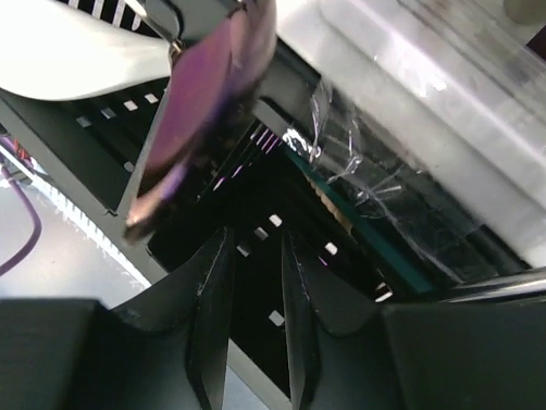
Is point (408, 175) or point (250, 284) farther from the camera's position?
point (250, 284)

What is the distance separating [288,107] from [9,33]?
10.8 cm

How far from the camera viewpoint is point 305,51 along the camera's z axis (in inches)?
3.52

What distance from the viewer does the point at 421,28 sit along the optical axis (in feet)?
0.286

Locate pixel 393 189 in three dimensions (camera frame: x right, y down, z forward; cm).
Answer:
(2.6, -0.3, 9.2)

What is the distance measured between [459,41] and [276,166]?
130 mm

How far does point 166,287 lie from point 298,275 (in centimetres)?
3.0

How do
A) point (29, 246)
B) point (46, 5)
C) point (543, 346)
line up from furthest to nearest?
point (29, 246), point (46, 5), point (543, 346)

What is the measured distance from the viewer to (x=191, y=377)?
0.224 ft

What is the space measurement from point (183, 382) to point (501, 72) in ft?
0.307

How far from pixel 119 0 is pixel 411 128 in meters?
0.121

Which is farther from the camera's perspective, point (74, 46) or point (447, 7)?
point (74, 46)

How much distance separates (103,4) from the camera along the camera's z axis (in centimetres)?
14.8

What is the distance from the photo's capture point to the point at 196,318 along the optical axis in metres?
0.073

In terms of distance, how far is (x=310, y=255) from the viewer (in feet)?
0.386

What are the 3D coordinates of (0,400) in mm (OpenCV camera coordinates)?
(-19, 14, 30)

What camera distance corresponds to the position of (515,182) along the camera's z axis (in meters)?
0.078

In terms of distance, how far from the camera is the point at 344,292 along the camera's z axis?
0.090 meters

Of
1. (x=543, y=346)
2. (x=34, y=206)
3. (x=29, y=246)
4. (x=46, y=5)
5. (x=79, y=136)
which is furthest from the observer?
(x=34, y=206)

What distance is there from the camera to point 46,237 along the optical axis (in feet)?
1.594

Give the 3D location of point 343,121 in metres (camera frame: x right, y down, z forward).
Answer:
(0.015, -0.018, 0.092)

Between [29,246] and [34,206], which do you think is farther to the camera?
[34,206]
